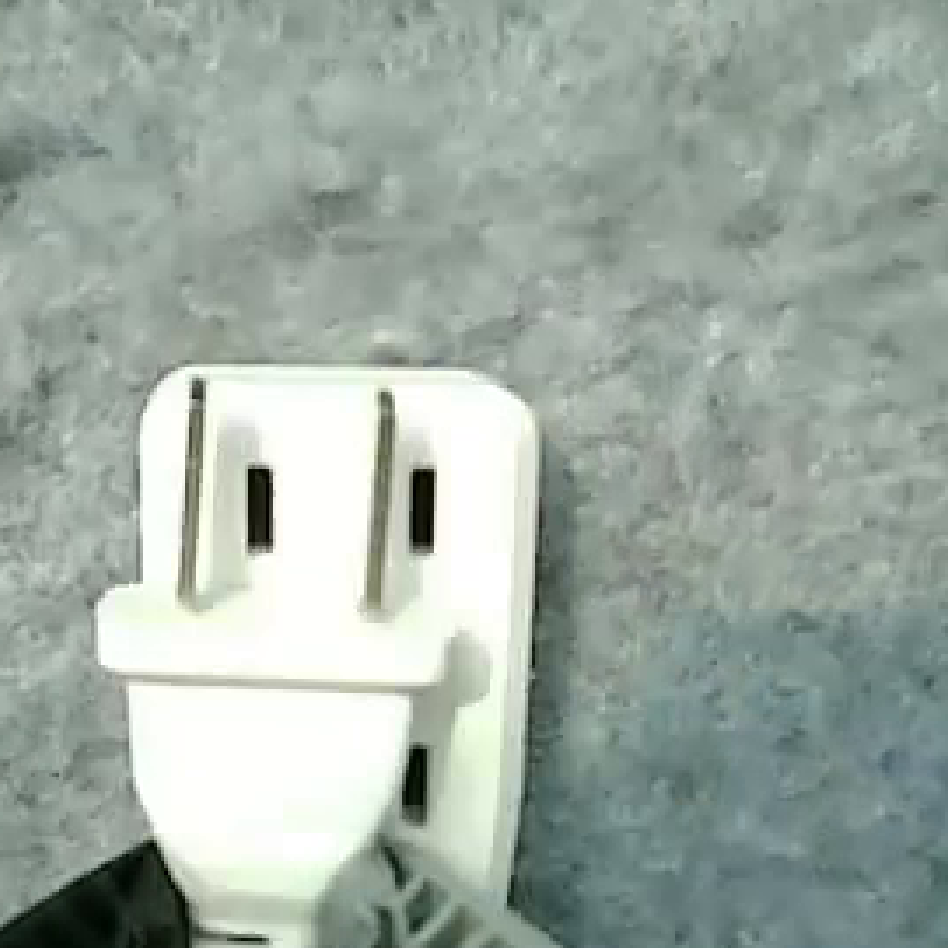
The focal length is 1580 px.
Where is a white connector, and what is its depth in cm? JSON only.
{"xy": [302, 655], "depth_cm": 12.1}
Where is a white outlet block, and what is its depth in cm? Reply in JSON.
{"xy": [288, 428], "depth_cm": 12.1}
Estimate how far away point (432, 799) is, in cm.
13.2
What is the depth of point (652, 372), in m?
0.13
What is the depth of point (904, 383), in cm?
13.1
